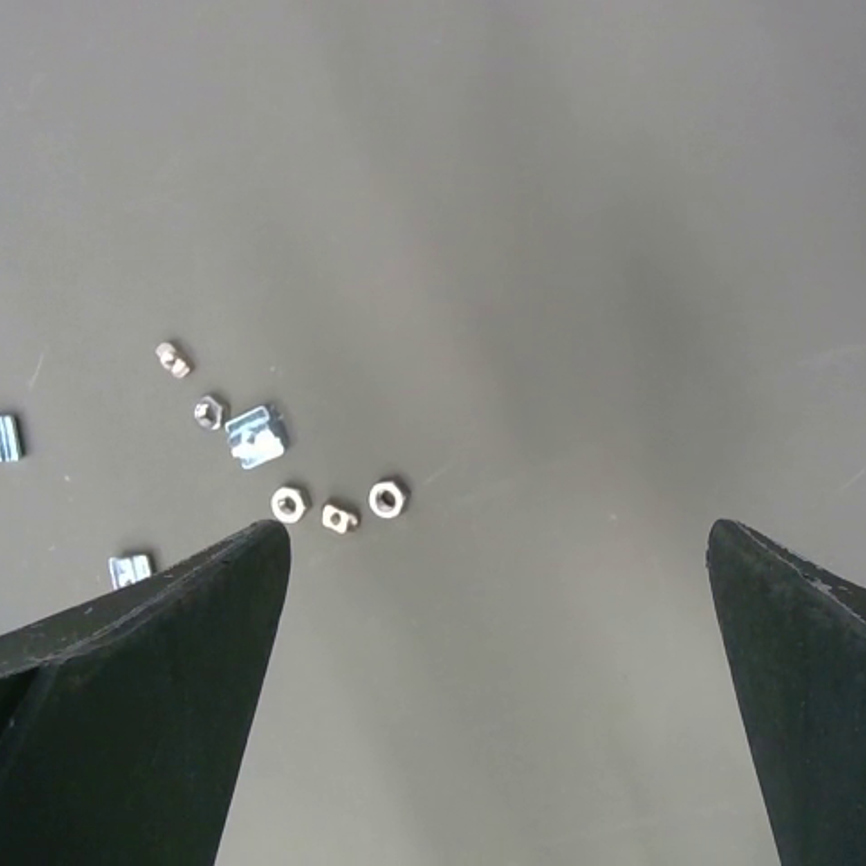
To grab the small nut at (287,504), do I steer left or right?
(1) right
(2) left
2
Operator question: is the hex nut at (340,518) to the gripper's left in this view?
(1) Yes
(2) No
1
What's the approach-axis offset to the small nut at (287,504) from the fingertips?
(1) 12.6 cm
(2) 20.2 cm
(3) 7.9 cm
3
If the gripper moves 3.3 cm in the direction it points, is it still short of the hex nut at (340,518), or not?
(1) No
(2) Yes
2
